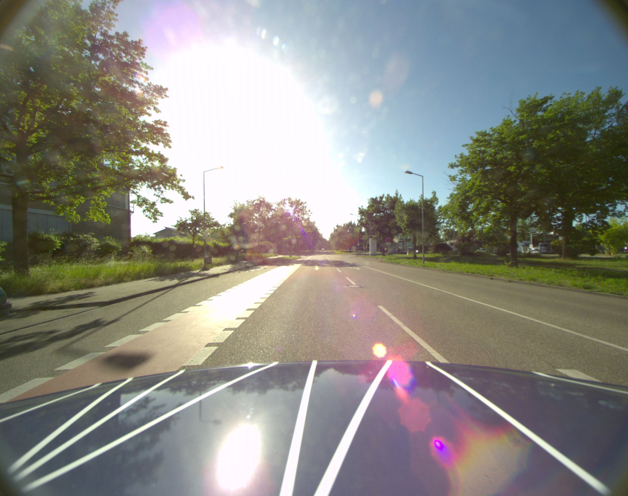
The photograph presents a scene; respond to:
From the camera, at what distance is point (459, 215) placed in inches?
618

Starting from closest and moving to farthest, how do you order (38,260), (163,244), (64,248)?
(38,260), (64,248), (163,244)

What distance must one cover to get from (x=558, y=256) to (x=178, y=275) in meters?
31.3

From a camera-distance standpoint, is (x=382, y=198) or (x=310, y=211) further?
(x=310, y=211)

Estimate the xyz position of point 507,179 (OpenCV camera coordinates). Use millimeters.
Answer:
(10300, -3790, 11798)

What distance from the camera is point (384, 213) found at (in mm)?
35112

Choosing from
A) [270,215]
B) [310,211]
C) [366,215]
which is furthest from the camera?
[270,215]

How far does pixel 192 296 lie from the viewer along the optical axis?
8.62 m

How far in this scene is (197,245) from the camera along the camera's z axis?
82.8 feet

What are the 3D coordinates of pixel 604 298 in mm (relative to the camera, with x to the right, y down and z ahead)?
(9878, 1616, 7522)

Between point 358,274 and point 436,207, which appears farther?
point 436,207

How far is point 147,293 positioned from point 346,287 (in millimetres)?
8089

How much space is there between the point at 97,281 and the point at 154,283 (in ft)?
7.23

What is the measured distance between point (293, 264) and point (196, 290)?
48.7 feet

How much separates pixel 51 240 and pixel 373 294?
19.2 metres

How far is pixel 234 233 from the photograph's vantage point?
32563 mm

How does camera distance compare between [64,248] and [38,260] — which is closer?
[38,260]

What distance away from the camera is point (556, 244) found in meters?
19.6

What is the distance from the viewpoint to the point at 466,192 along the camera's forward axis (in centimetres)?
1419

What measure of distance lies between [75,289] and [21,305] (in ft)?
7.85

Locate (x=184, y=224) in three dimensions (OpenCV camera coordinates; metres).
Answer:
(-11.99, -2.40, 20.21)

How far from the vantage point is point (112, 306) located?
7.10 metres

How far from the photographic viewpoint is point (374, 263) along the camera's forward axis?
25.7 metres
